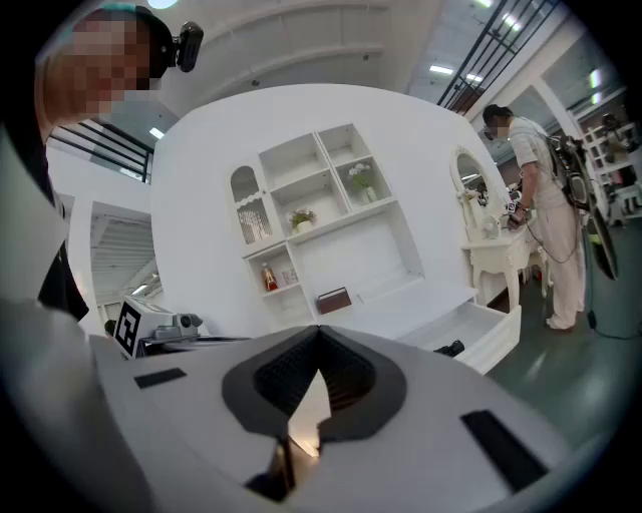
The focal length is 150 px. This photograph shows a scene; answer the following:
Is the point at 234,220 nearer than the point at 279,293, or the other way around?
the point at 234,220

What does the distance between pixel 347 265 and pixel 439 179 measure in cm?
111.1

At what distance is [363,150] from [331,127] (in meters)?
0.276

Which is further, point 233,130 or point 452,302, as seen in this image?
point 233,130

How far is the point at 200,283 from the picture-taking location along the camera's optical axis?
114.4 cm

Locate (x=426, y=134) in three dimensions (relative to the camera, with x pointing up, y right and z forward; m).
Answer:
(1.147, 0.999, 1.051)

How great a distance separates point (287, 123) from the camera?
3.683 ft

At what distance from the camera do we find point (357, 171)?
34.13 inches

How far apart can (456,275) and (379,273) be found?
71.4cm

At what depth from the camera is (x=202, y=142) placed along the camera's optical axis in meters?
1.191

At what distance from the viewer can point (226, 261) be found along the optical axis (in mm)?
1132

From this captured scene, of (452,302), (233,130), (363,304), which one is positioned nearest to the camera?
(363,304)

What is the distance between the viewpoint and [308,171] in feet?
3.632

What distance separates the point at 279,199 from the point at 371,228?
694 millimetres

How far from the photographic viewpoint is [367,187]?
923 millimetres

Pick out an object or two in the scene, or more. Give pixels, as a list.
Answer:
- umbrella [450,347]
- drawer [491,328]

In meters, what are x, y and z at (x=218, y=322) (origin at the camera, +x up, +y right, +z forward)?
(-0.610, -0.933, 1.126)

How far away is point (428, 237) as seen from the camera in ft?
3.411
